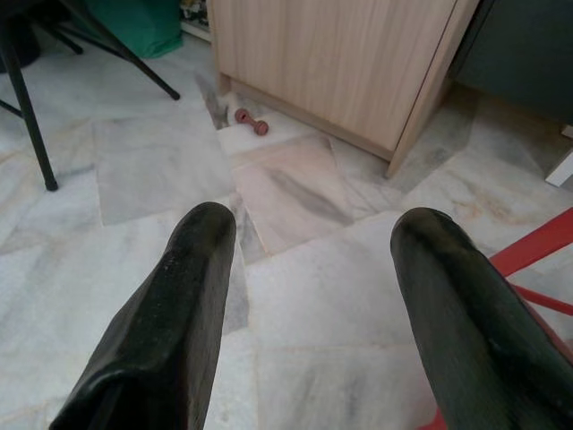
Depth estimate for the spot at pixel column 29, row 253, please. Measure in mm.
~768 millimetres

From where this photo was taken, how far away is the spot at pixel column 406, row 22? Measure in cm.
~66 centimetres

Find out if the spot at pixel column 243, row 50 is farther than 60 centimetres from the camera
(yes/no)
Yes

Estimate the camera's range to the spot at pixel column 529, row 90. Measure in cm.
~78 centimetres

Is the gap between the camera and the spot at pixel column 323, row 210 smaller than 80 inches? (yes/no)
Yes

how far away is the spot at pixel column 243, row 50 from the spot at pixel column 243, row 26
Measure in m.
~0.07 metres

